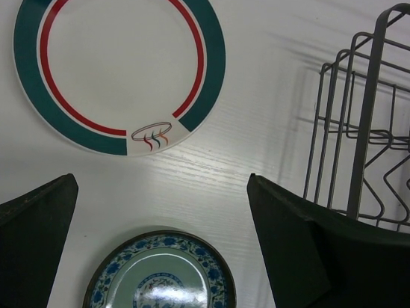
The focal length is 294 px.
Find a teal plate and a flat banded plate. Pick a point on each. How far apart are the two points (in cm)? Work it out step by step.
Teal plate: at (159, 283), depth ≈ 29.1 cm
Flat banded plate: at (119, 57), depth ≈ 29.0 cm
Difference in the image plane ≈ 22.7 cm
Depth difference = 29.1 - 29.0 = 0.1 cm
Distance = √(difference in the image plane² + depth difference²) = √(22.7² + 0.1²) = 22.7 cm
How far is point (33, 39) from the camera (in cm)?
26.9
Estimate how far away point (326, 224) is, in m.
0.082
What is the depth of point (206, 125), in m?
0.311
